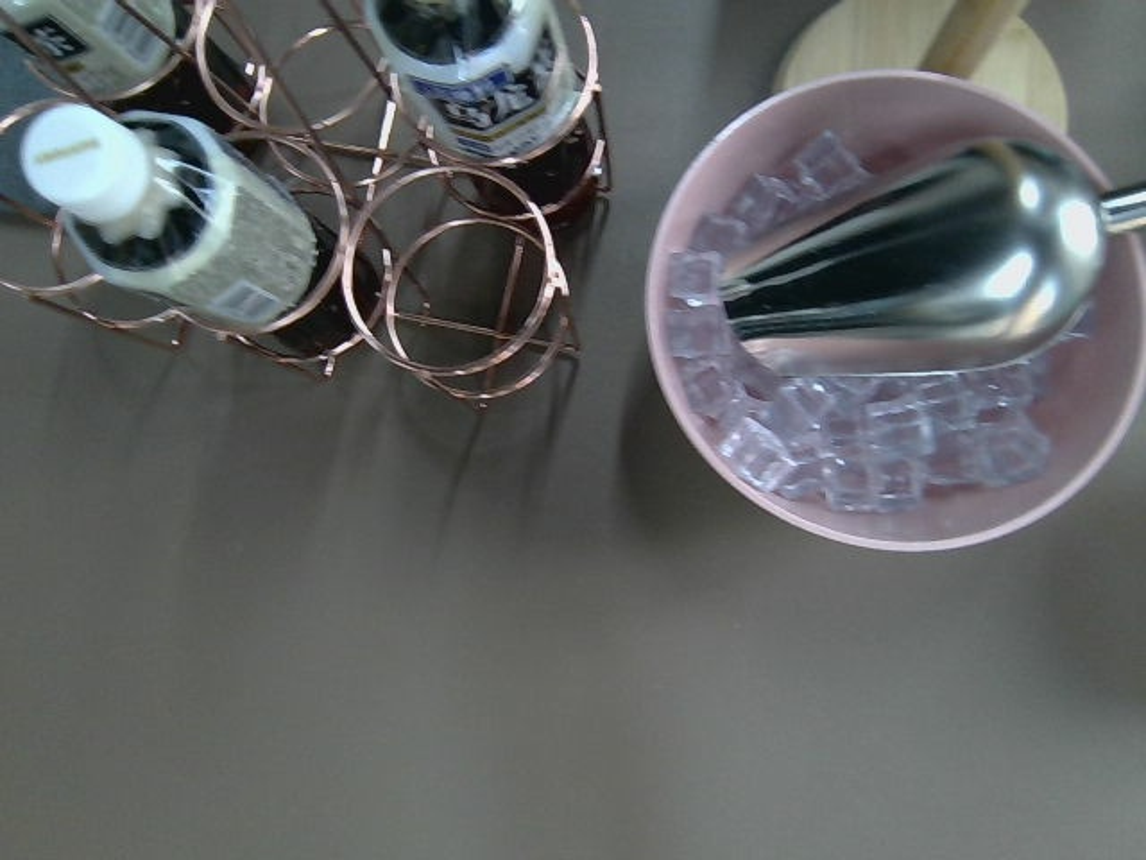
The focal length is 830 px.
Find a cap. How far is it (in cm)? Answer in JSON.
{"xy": [85, 162], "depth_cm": 23.9}
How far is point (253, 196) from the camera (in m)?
0.290
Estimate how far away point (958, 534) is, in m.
0.326
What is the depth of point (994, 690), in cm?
40.4
